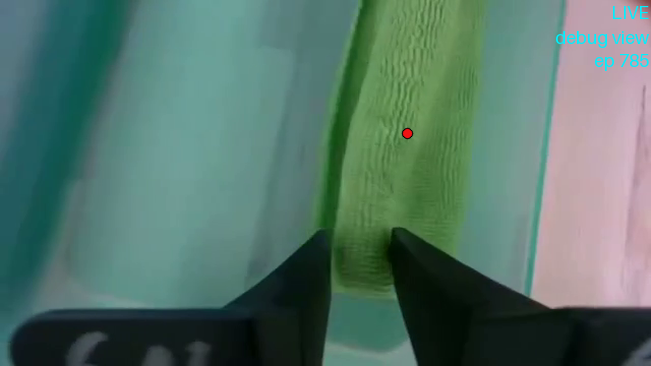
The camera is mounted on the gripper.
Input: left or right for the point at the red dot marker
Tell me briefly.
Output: Right for the point at the red dot marker.
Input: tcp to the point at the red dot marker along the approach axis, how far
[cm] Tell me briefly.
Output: Looks like 1.9 centimetres.
